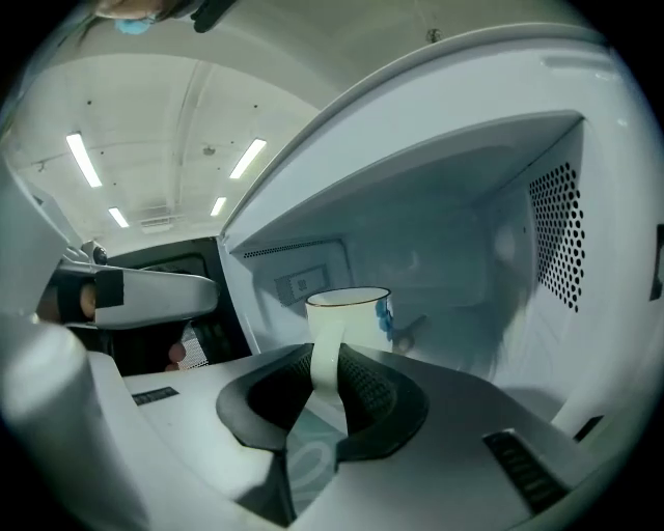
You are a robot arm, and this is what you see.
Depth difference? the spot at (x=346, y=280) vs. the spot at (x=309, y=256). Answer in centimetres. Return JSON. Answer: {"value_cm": 6.8}
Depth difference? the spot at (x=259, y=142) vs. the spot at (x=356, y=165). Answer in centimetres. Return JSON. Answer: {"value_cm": 183.1}
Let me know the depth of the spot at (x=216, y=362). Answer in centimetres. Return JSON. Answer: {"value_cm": 17.4}
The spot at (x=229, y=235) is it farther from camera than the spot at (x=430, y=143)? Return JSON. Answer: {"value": true}
